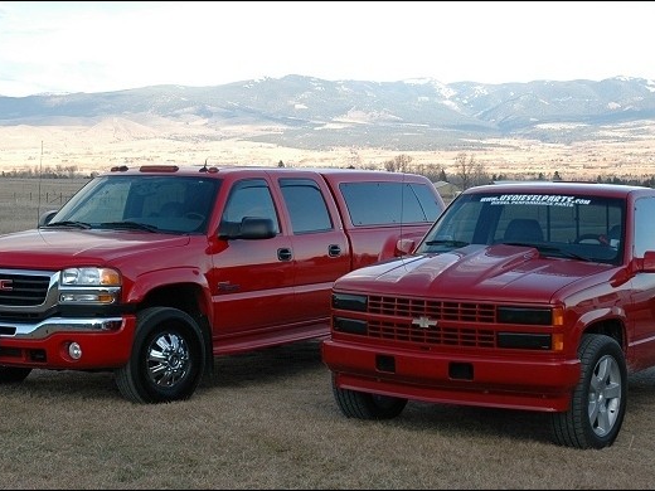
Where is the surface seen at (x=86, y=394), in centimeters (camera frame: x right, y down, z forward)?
(-196, 121, 988)

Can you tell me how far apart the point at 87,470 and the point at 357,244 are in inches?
199

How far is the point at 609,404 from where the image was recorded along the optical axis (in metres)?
8.24

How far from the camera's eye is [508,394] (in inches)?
310

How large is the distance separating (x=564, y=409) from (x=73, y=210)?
5331 millimetres

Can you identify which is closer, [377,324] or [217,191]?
[377,324]

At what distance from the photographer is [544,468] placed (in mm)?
7370

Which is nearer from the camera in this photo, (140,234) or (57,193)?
(140,234)

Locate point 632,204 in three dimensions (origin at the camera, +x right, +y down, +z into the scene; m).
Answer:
(2.33, -0.31, 9.30)

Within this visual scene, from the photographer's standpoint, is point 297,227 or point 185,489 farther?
point 297,227

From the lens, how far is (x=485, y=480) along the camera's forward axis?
7.12 metres

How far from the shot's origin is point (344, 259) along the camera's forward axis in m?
11.7

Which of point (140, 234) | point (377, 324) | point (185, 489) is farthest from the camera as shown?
point (140, 234)

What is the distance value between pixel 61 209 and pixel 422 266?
4234mm

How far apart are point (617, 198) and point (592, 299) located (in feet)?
4.83

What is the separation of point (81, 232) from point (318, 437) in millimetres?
3364

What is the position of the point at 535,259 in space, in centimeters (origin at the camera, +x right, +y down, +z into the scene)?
(150, 10, 875)

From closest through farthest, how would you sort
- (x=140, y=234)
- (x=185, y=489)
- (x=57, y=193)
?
1. (x=185, y=489)
2. (x=140, y=234)
3. (x=57, y=193)

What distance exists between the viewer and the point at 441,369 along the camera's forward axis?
7.93 m

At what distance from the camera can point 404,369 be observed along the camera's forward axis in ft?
26.6

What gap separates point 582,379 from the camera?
7.83 meters

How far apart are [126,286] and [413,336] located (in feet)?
8.04

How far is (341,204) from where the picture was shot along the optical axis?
11.9m
